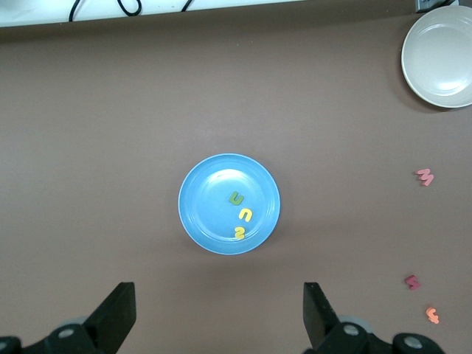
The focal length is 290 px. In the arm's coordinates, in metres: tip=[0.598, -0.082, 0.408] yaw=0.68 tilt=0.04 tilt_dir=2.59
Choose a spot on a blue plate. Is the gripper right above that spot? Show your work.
Blue plate: pixel (228, 195)
Going straight down, the gripper lands at: (236, 201)
Offset right in the picture ≈ -0.015 m
Offset up in the picture ≈ 0.012 m
Picture right, in the arm's axes = (cos(yaw), sin(yaw)) = (cos(0.68), sin(0.68)) = (0.778, 0.629)
Picture up, in the arm's axes = (-sin(yaw), cos(yaw)) = (-0.629, 0.778)
Move = offset right · picture right + offset up · picture up = -0.015 · (0.778, 0.629) + 0.012 · (-0.629, 0.778) = (-0.019, 0.000) m
Target = tip + move = (0.598, -0.082) + (-0.019, 0.000) = (0.579, -0.082) m
Length of the move = √((-0.019)² + 0.000²) = 0.019 m
Lined up (within 0.02 m)? 0.019 < 0.02, so yes
